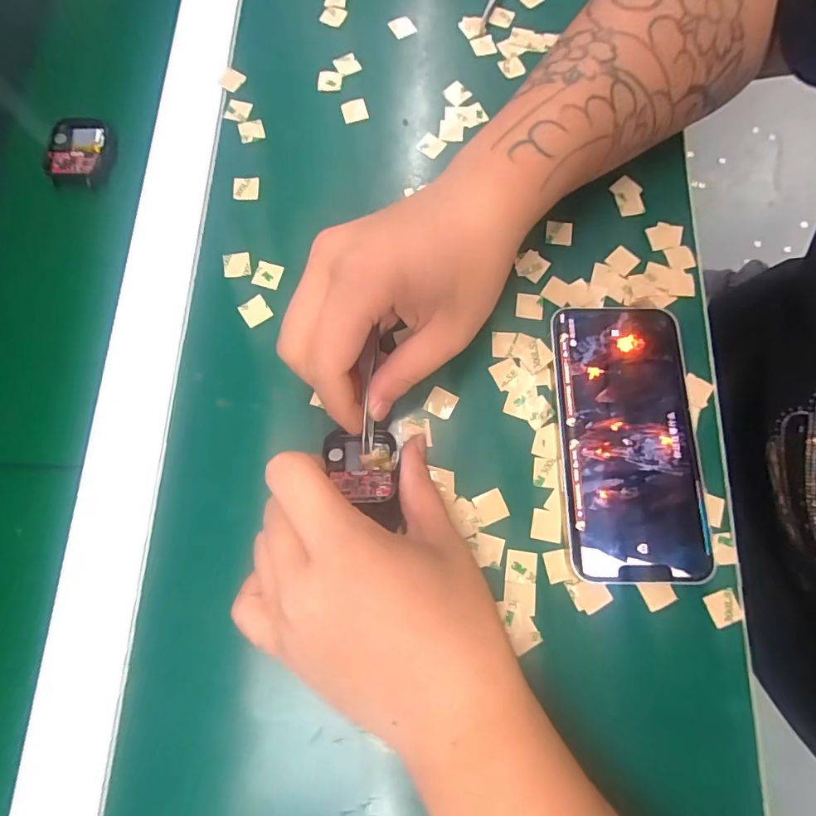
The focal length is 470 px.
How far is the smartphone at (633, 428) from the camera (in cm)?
24.5
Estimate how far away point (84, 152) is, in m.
0.29
